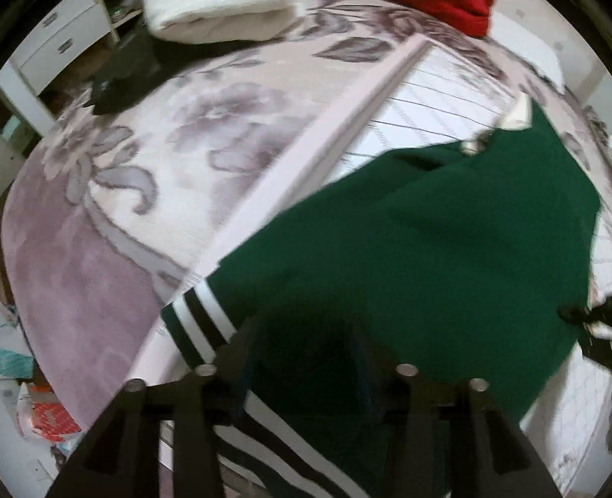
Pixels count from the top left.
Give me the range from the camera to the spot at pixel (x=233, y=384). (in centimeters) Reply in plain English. The spot at pixel (x=233, y=384) has a depth from the camera of 7.2cm.
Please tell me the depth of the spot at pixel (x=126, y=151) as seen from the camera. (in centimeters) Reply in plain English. The spot at pixel (x=126, y=151) lies at roughly 24.6cm from the camera.
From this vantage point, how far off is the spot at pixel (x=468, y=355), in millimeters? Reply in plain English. From the viewpoint of this photo, the spot at pixel (x=468, y=355) is 116mm away.
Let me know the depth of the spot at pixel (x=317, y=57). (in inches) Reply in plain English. The distance from the camera to the spot at pixel (x=317, y=57) is 12.2in.
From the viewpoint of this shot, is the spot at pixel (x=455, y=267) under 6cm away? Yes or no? No.
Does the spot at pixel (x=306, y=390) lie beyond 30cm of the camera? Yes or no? No.
